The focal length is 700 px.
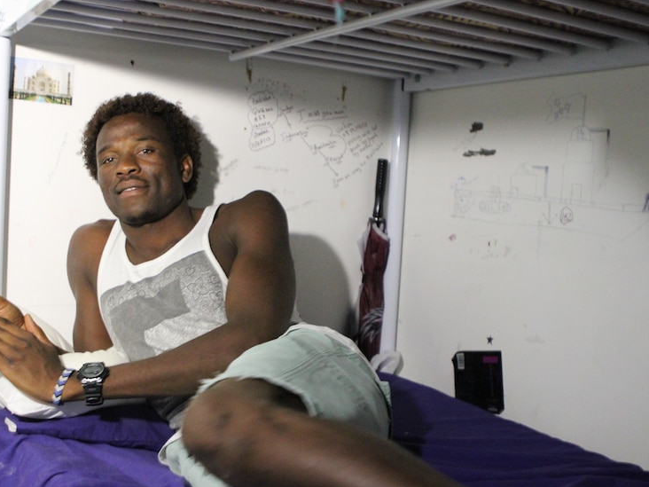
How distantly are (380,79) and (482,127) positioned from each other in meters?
0.40

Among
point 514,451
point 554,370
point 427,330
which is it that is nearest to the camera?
point 514,451

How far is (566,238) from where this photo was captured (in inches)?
63.9

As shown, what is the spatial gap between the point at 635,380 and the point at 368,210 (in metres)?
0.93

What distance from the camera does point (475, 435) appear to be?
1.45 meters

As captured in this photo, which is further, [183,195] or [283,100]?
[283,100]

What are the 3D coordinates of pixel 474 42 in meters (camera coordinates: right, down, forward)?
(0.33, -0.44, 1.55)

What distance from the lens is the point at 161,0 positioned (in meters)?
1.35

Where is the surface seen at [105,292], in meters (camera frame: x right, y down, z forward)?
(-0.47, 0.11, 1.51)

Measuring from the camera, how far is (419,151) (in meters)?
2.07

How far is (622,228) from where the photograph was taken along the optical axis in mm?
1495

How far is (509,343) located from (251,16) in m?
1.00

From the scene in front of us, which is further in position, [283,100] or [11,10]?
[283,100]

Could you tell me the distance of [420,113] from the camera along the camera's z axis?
2.07 m

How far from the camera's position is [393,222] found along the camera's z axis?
82.6 inches

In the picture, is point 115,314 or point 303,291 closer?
point 115,314

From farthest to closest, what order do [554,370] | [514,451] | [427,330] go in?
[427,330] → [554,370] → [514,451]

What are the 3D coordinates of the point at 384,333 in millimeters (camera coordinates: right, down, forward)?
(181, 271, 2115)

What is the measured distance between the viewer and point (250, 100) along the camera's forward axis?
1.88 metres

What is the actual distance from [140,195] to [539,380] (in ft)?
3.38

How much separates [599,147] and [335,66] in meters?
0.71

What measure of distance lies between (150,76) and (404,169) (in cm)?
79

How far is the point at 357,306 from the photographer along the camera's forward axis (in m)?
2.14
